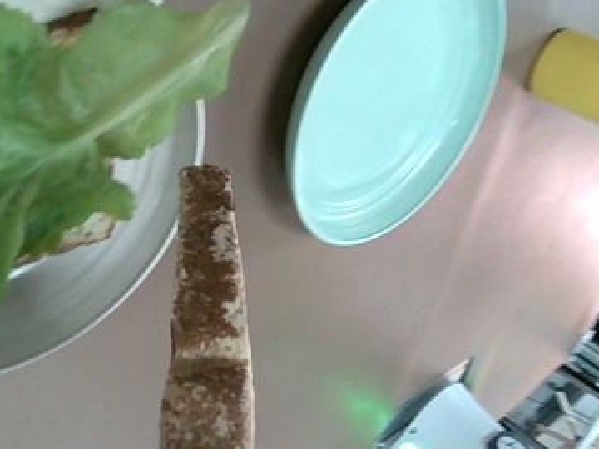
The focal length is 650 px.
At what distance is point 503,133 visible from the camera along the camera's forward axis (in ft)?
1.980

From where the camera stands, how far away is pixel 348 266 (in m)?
0.530

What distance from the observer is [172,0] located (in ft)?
0.972

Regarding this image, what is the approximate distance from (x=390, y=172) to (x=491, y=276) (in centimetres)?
35.4

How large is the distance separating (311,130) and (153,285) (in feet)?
0.438

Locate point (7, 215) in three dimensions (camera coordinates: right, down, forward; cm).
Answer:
(-10.9, -0.3, 23.4)

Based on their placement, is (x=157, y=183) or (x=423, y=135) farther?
(x=423, y=135)

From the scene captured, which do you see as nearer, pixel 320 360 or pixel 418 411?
pixel 320 360

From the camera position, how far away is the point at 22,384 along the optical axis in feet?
1.131

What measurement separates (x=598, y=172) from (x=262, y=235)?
601mm

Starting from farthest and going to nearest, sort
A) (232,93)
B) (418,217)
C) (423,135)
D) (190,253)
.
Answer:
(418,217), (423,135), (232,93), (190,253)

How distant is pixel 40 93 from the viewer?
220mm

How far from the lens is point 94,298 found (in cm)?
32.2

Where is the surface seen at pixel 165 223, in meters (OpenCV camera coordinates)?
(-0.069, 0.000, 0.328)

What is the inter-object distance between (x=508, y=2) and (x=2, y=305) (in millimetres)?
410

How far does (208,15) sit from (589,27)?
49.0cm

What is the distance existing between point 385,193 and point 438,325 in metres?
0.309

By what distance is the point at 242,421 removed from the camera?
0.419 ft

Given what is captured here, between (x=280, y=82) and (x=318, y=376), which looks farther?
(x=318, y=376)

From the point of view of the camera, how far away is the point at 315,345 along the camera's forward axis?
1.832ft

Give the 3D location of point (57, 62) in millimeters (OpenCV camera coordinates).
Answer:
(-83, -56, 219)

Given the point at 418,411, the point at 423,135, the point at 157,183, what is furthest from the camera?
the point at 418,411

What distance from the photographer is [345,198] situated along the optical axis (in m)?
0.456
